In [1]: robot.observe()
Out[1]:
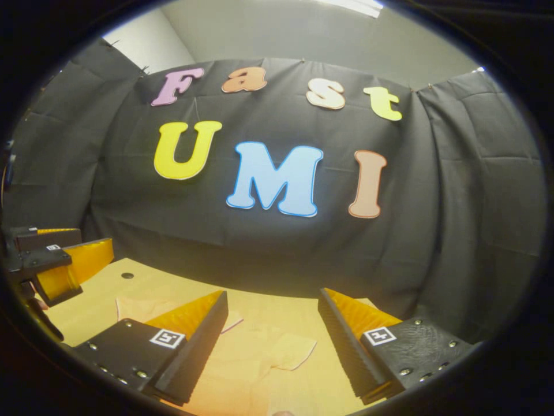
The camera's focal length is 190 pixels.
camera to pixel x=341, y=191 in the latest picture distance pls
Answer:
About 667mm
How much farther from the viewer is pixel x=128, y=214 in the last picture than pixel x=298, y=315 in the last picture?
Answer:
About 152mm
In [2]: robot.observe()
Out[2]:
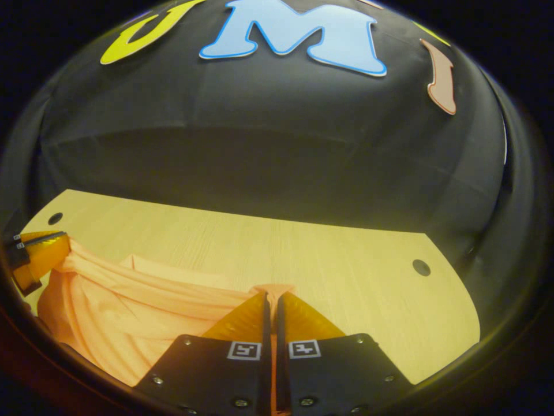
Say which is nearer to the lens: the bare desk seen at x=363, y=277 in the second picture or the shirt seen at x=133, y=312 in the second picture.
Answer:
The shirt
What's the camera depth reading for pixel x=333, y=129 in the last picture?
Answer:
About 288mm
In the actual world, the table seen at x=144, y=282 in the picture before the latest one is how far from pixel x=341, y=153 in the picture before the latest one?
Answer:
About 939mm
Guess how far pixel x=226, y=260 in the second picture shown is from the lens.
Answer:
About 249mm
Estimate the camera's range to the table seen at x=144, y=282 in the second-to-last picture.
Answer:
About 486mm
